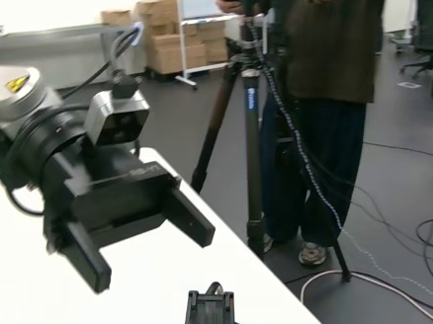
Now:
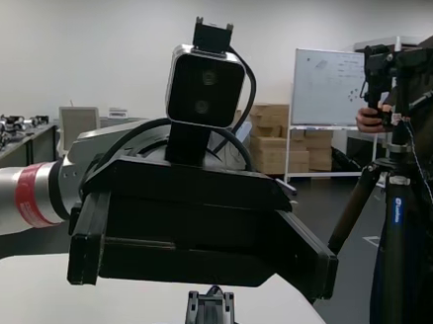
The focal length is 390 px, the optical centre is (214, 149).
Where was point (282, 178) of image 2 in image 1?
[182, 75]
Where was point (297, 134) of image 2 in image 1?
[190, 29]
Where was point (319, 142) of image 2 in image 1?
[213, 34]
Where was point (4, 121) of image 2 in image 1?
out of view
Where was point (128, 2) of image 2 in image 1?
out of view
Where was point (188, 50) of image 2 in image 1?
moved
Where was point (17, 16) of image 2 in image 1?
out of view
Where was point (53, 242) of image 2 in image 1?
out of view
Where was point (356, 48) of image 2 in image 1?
out of view
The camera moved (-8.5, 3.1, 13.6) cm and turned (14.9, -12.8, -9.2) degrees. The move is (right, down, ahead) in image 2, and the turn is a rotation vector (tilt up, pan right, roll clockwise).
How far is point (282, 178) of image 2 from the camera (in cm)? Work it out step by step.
In image 1: (182, 75)
Lens distortion: small
Corrected for the turn = (182, 75) rotated by (-14.9, 12.8, 9.2) degrees = (274, 180)
Parallax in x = 274 - 282 = -8 px, too small to triangulate
Estimated depth ≈ 516.2 cm
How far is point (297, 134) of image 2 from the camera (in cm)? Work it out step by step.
In image 1: (190, 29)
Lens distortion: small
Corrected for the turn = (190, 29) rotated by (-14.9, 12.8, 9.2) degrees = (288, 138)
Parallax in x = 288 - 297 = -9 px, too small to triangulate
Estimated depth ≈ 520.5 cm
